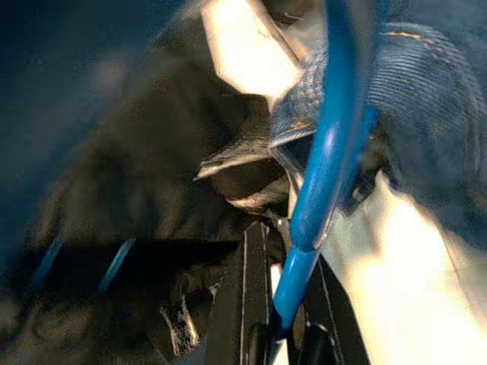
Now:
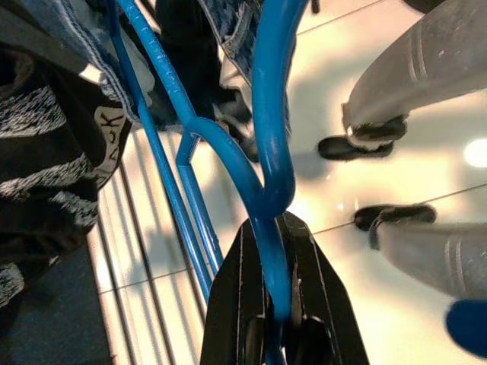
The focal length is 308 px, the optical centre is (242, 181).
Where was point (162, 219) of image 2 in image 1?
hidden
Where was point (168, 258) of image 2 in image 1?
hidden
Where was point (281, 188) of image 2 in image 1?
moved
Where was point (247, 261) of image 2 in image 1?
on the gripper
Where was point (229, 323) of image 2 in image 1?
on the gripper
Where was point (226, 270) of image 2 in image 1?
on the gripper
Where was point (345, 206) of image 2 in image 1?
out of view
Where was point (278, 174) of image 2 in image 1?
moved
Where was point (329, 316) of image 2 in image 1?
on the gripper
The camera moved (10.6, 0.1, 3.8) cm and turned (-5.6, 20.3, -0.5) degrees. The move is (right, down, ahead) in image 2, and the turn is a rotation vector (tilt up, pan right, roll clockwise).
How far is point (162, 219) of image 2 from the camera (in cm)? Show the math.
In image 1: hidden, so can't triangulate
Depth by eye ≈ 85.0 cm
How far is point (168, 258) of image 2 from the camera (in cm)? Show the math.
In image 1: hidden, so can't triangulate
Depth by eye ≈ 83.4 cm
